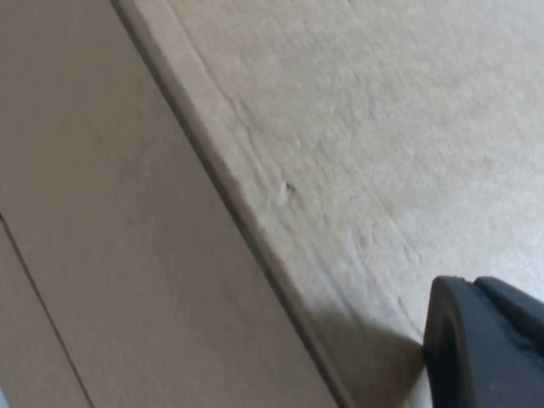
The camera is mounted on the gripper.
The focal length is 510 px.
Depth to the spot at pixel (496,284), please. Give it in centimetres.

About 11.0 cm from the camera.

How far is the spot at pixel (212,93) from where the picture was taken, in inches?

Approximately 5.2 in.

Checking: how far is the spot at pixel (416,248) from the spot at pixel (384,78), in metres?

Somewhere around 0.071 m.

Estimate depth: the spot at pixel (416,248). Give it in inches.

About 6.0 in from the camera.

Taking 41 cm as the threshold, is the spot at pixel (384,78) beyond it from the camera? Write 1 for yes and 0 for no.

0

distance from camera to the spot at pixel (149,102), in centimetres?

The spot at pixel (149,102) sits about 13.2 cm away.

